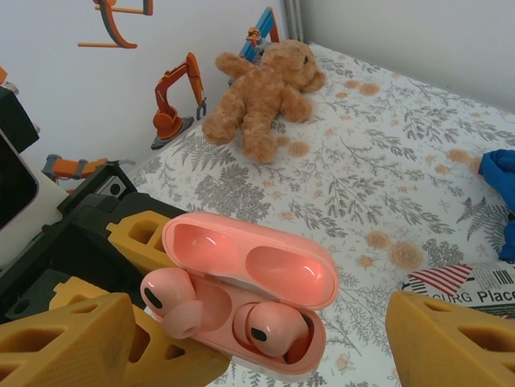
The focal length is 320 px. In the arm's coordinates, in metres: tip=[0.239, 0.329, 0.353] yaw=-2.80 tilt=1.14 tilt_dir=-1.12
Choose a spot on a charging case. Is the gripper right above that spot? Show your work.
Charging case: pixel (249, 260)
Where the gripper would land: (260, 309)
Offset right in the image ≈ -0.002 m
Offset up in the image ≈ 0.015 m
Image right, in the arm's axes = (cos(yaw), sin(yaw)) = (cos(-2.80), sin(-2.80)) = (-0.942, -0.335)
Image up, in the arm's axes = (-sin(yaw), cos(yaw)) = (0.335, -0.942)
Move = offset right × image right + offset up × image up = -0.002 × (-0.942, -0.335) + 0.015 × (0.335, -0.942) = (0.007, -0.013) m
Target = tip + move = (0.239, 0.329) + (0.007, -0.013) = (0.246, 0.316) m
Distance to move = √(0.007² + (-0.013)²) = 0.015 m
Lined up (within 0.02 m)? 0.015 < 0.02, so yes
